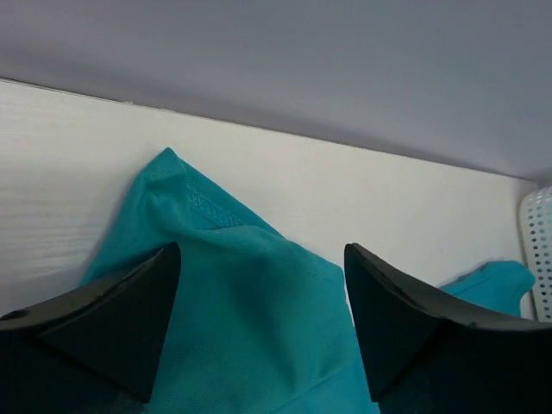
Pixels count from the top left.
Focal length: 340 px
Under 2.1 inches from my fingertips to the teal shirt at (250, 318)?
yes
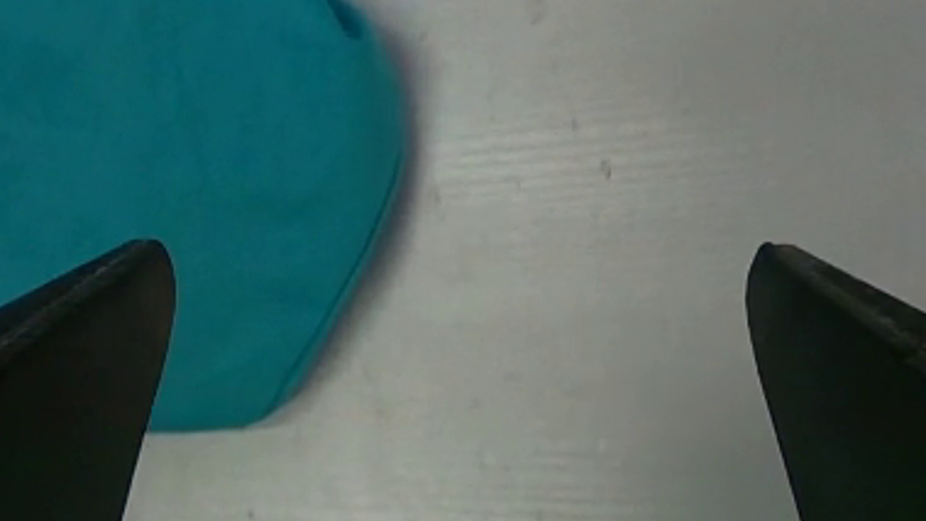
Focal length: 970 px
Under 10 inches from my fingertips to the teal t-shirt at (1, 11)?
yes
